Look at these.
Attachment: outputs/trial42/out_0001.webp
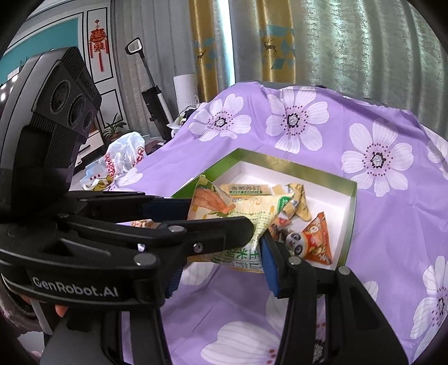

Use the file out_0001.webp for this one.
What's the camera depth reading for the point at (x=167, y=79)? 118.8 centimeters or so.
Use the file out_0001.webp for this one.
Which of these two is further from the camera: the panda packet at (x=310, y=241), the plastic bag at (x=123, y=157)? The plastic bag is further away.
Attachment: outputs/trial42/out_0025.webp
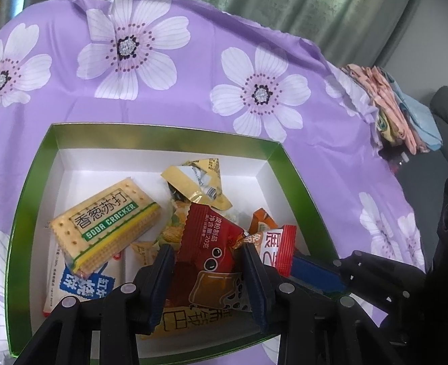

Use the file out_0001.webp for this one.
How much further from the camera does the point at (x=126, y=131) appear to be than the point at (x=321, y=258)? My estimate is 177.1 centimeters.
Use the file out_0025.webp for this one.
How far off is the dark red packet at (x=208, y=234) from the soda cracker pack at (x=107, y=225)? My estimate is 8.8 centimeters.
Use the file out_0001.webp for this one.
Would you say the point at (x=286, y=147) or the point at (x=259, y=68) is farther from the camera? The point at (x=259, y=68), by depth.
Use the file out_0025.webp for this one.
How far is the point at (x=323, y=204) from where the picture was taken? 30.3 centimeters, roughly.
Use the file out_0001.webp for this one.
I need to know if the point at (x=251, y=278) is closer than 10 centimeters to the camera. no
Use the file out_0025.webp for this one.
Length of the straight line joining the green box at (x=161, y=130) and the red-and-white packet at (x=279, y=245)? Close to 14.1 centimeters.
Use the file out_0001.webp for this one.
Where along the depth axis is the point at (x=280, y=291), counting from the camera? About 6.2 centimeters from the camera.
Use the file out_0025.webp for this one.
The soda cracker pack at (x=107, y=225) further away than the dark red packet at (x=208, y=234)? yes
